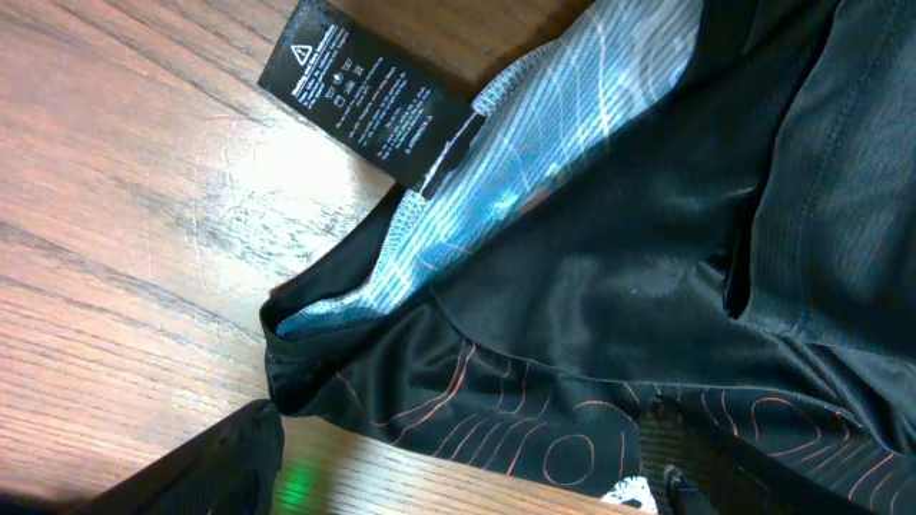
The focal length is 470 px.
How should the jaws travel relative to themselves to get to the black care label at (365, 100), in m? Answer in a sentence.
I'd say 0.027 m to the left, 0.054 m up and 0.068 m forward.
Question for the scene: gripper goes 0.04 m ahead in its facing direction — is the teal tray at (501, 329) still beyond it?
There isn't a teal tray in this view.
